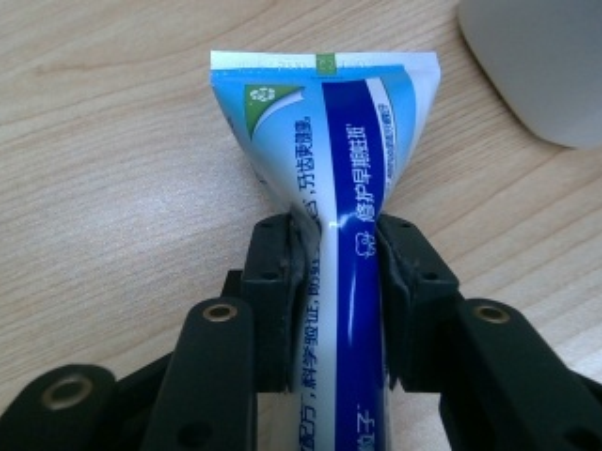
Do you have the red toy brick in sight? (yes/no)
no
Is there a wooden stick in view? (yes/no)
no
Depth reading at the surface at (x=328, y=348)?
approx. 75 millimetres
